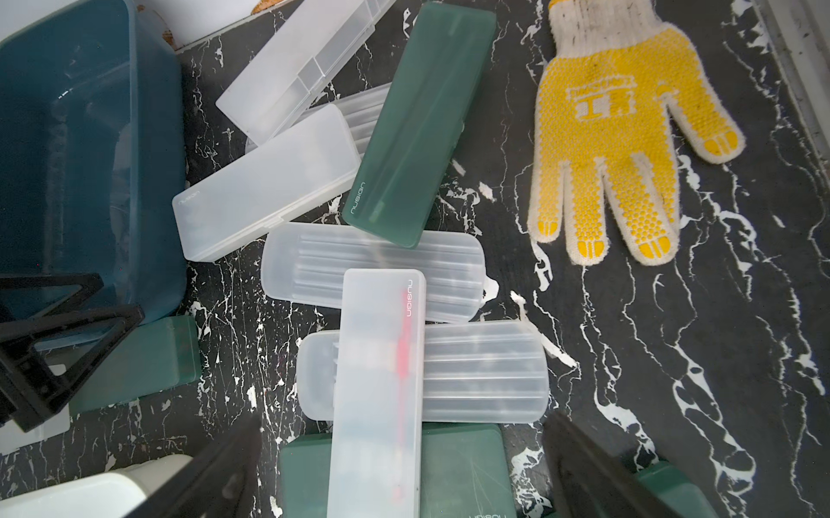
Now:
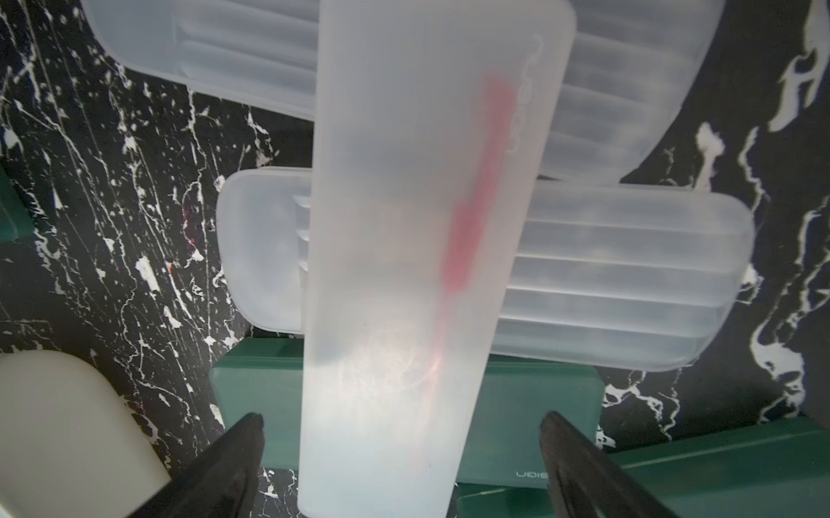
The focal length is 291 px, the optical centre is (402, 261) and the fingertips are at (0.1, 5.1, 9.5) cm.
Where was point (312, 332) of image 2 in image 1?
[336, 422]
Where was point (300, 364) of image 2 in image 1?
[330, 442]
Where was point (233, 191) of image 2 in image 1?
[304, 344]
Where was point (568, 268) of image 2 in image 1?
[475, 364]
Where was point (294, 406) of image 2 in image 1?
[326, 475]
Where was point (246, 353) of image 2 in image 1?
[300, 441]
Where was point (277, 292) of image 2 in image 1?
[321, 398]
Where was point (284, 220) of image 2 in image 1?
[327, 356]
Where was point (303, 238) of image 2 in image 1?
[336, 362]
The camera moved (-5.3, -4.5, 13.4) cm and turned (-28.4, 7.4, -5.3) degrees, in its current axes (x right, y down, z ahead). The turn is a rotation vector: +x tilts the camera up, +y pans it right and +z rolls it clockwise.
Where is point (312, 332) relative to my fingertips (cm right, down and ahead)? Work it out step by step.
Same point in image 1: (336, 422)
Lens distortion: small, but non-square pixels can throw off triangulation
Depth ≈ 11.9 cm
Right of the camera ≈ -3.7 cm
Down from the camera ≈ 2.7 cm
Offset = (right, down, depth) − fingertips = (-3.7, 2.7, 11.9) − (0.1, 5.1, 9.5) = (-3.8, -2.4, 2.4) cm
Between the fingers? no
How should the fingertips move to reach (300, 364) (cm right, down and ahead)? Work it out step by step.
Same point in image 1: (330, 442)
Lens distortion: small, but non-square pixels can throw off triangulation
Depth ≈ 14.8 cm
Right of the camera ≈ -5.2 cm
Down from the camera ≈ 4.9 cm
Offset = (right, down, depth) − fingertips = (-5.2, 4.9, 14.8) − (0.1, 5.1, 9.5) = (-5.3, -0.2, 5.3) cm
Between the fingers? no
